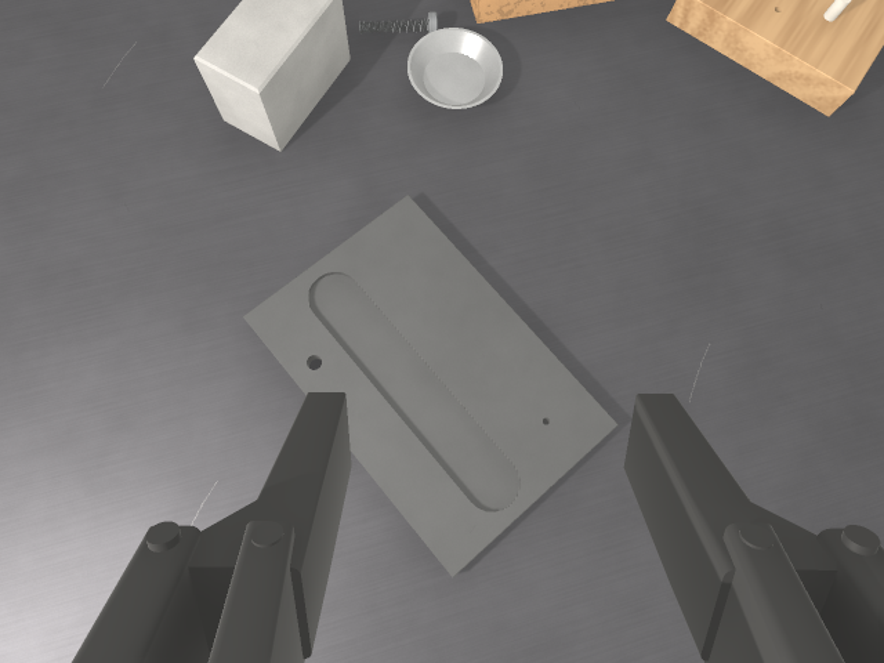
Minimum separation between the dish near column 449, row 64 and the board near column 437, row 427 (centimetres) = 6.1
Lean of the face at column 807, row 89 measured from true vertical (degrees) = 0
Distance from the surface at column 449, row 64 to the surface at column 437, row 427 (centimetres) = 23.6
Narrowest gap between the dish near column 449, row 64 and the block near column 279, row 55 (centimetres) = 3.9
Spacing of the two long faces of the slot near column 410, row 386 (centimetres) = 3.0
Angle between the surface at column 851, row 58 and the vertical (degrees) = 90
